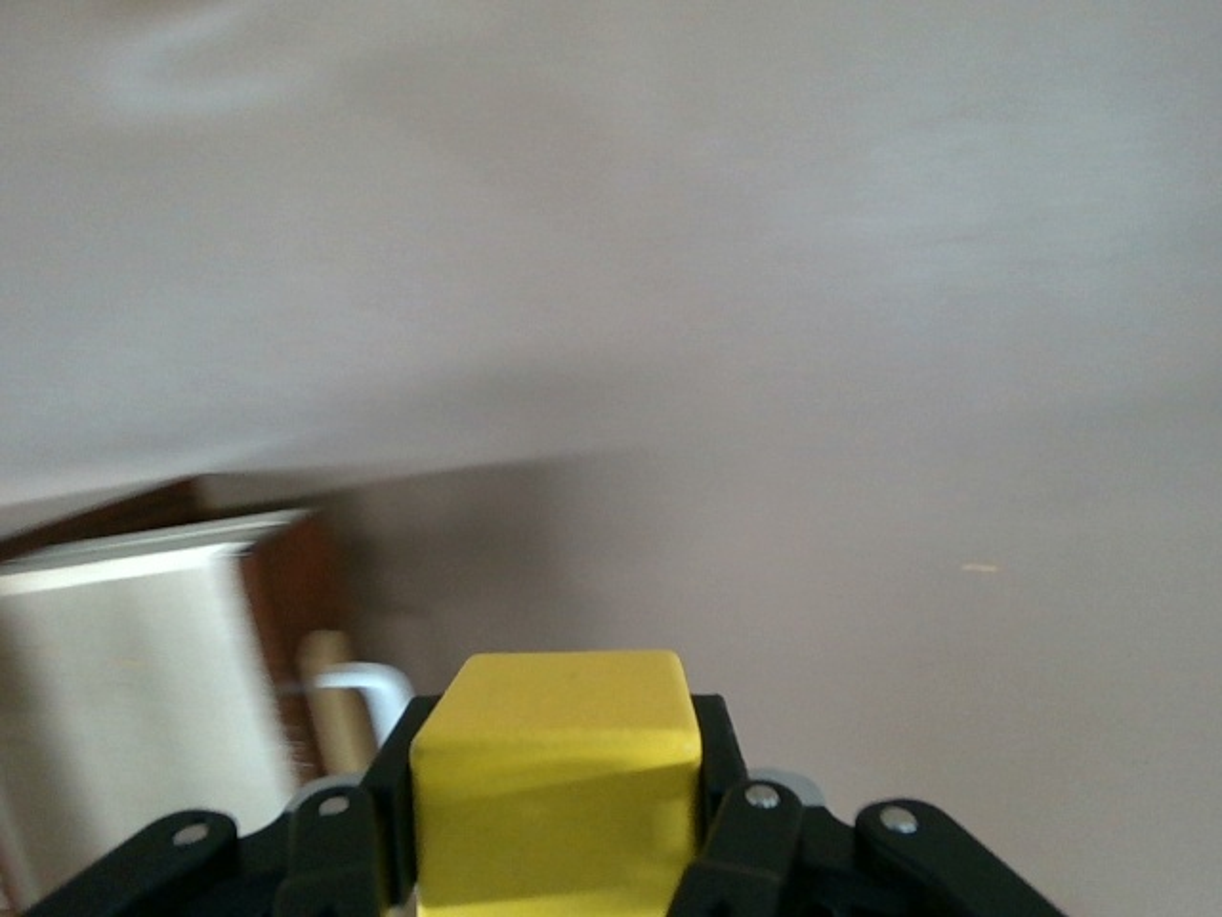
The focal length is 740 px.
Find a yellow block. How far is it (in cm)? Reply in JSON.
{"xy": [554, 759], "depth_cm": 12.2}
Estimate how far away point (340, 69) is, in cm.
45.3
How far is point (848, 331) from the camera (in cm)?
44.8
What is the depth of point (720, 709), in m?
0.15
